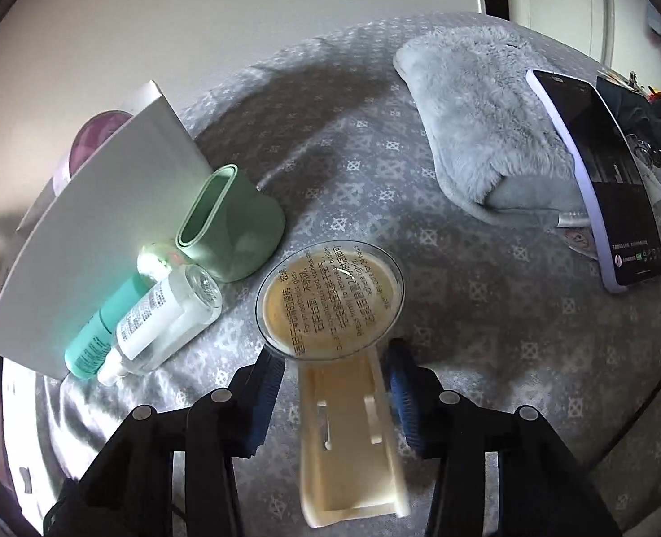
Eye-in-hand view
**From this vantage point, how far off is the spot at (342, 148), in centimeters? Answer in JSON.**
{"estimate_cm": 21.1}

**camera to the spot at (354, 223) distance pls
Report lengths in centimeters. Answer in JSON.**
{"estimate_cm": 17.1}

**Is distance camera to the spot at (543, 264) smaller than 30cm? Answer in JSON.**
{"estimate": true}

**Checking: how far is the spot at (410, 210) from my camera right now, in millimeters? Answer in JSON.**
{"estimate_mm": 164}

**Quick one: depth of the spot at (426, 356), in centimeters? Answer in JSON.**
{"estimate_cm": 12.2}

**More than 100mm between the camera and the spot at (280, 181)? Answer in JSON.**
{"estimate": true}

